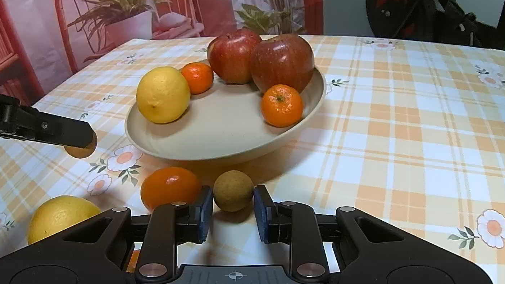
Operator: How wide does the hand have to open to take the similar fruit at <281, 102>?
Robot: roughly 1.4 inches
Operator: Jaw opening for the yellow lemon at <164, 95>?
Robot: roughly 2.1 inches
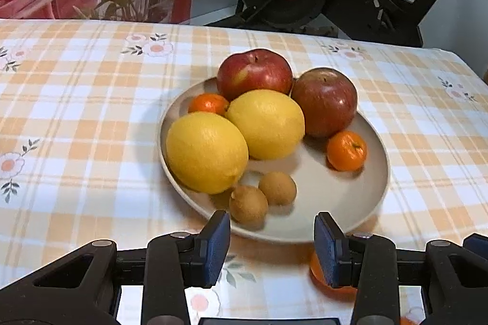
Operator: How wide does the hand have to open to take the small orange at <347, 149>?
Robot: roughly 1.4 inches
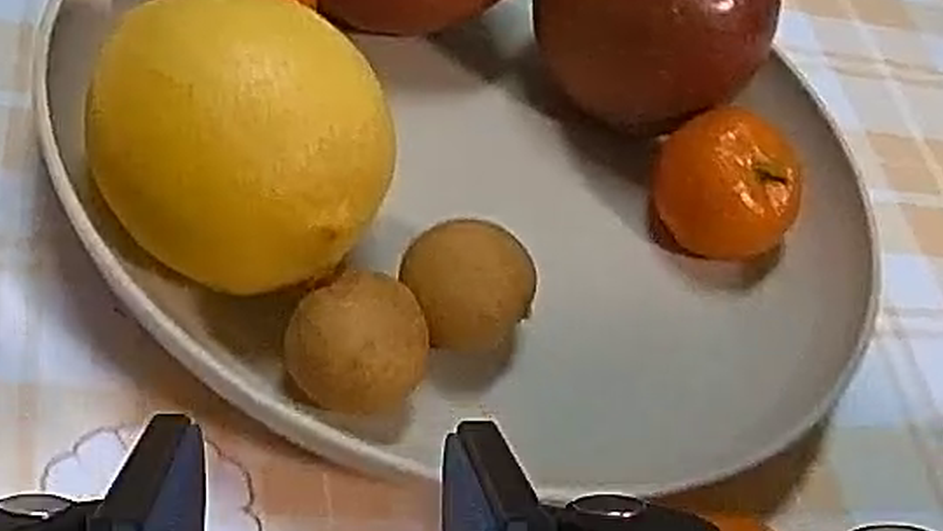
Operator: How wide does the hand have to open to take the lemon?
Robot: roughly 2.3 inches
